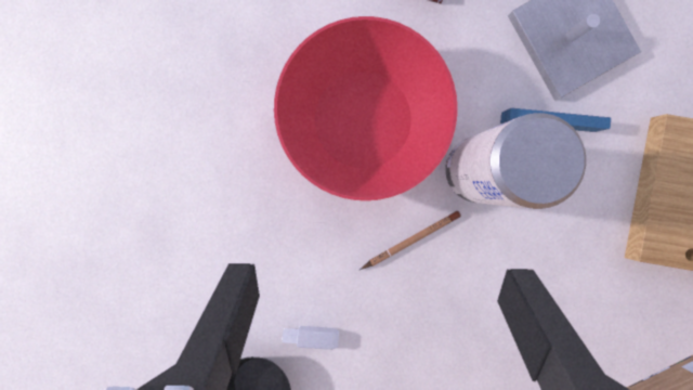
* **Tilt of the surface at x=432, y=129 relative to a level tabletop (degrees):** 59
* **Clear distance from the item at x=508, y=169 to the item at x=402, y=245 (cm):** 1.3
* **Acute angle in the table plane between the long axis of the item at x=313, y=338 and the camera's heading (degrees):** 84
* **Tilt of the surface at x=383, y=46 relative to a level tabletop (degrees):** 59
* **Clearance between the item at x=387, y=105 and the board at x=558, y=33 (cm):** 10.9
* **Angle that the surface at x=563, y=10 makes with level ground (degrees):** 0
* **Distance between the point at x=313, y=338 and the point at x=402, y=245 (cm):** 12.6
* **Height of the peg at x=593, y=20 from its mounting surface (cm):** 3.1
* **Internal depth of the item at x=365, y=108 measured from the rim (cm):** 4.9
